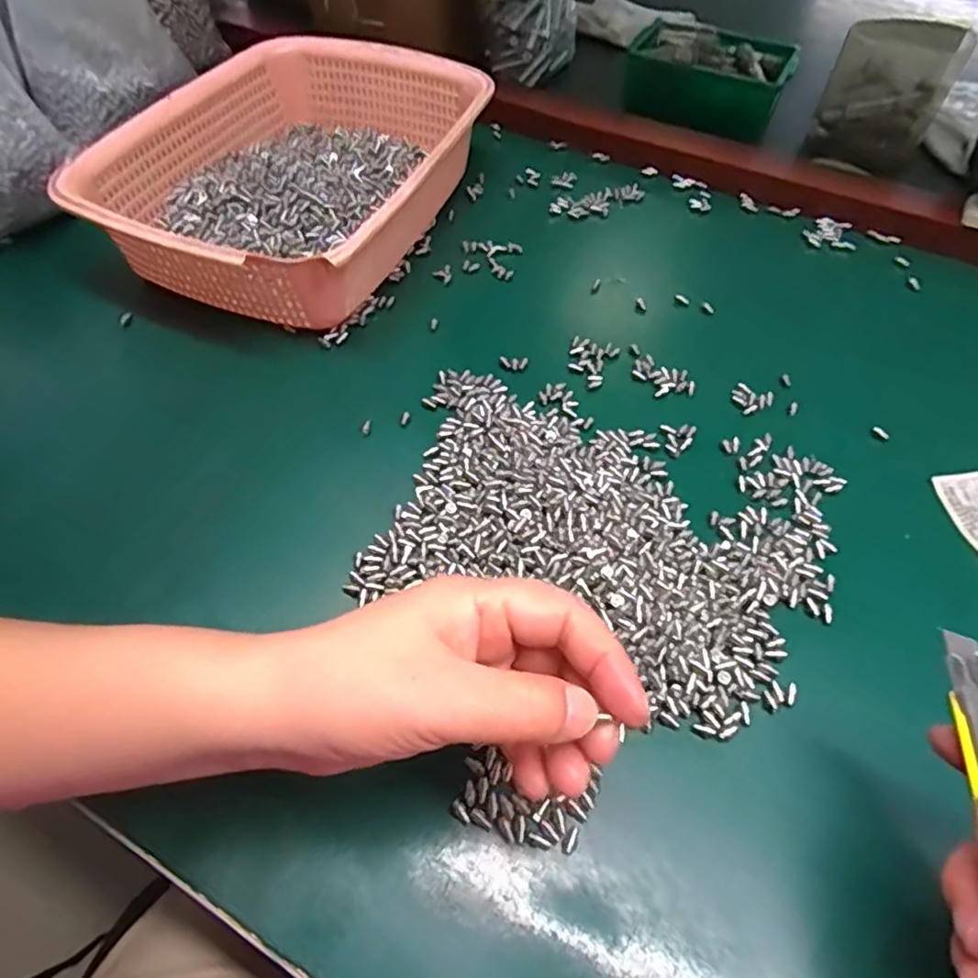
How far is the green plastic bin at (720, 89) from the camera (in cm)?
61.0
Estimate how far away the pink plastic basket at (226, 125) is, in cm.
47.9
